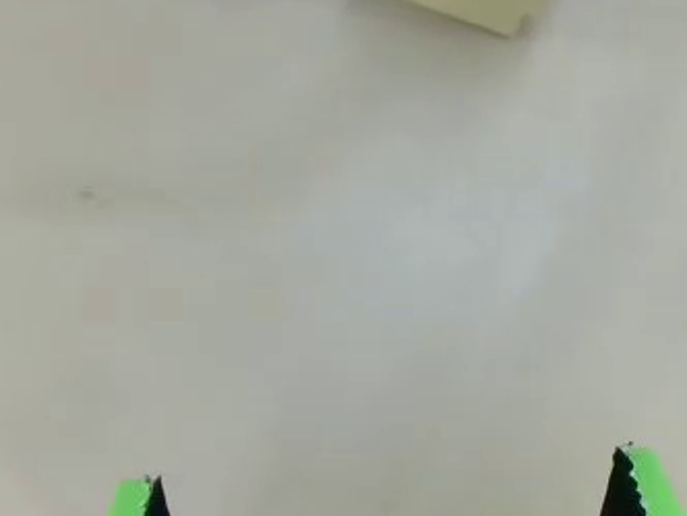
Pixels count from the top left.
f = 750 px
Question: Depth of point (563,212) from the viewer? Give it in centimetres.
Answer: about 37 centimetres

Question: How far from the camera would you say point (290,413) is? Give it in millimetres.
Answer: about 376 millimetres

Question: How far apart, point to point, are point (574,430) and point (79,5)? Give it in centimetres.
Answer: about 36 centimetres

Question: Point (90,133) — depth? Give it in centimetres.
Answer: about 40 centimetres

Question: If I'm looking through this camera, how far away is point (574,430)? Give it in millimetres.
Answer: about 361 millimetres

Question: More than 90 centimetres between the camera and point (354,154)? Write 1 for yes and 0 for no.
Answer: 0

